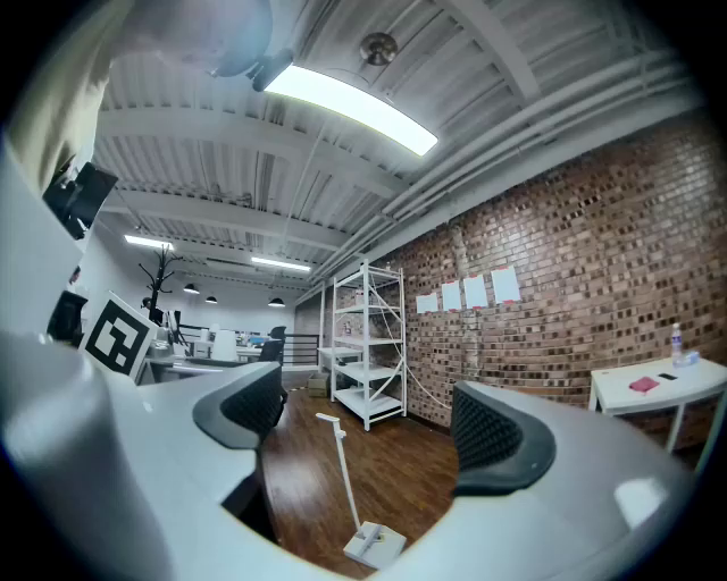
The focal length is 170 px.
If I'm looking through this camera, how far away is the surface at (453, 141)?
(A) 2 ft
(B) 5 ft
(C) 17 ft
(D) 9 ft
(B) 5 ft
How much distance separates the camera from the surface at (295, 194)?
(A) 3 ft
(B) 6 ft
(B) 6 ft
How far does the surface at (368, 154) sit from the surface at (460, 271)?
(A) 5 ft
(B) 10 ft
(C) 3 ft
(D) 20 ft
(A) 5 ft
Depth to the surface at (407, 267), please.
(A) 8 ft
(B) 26 ft
(C) 14 ft
(D) 4 ft
(A) 8 ft
Find out if the surface at (460, 271) is farther than 2.6 ft from the camera
(A) Yes
(B) No
(A) Yes
How much distance separates the camera from the surface at (395, 336)?
(A) 8 ft
(B) 36 ft
(C) 17 ft
(D) 78 ft
(A) 8 ft
